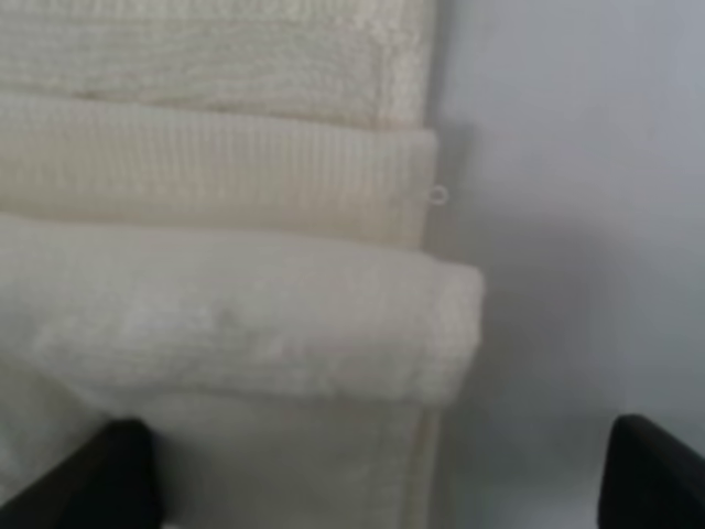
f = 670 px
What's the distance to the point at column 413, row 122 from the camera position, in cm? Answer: 10.1
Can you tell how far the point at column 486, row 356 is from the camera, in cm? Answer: 12.0
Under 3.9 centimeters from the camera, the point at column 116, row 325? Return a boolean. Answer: False
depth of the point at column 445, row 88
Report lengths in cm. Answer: 10.1
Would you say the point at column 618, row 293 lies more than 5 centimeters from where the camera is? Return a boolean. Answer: True
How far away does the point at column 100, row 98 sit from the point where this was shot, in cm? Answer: 9.9
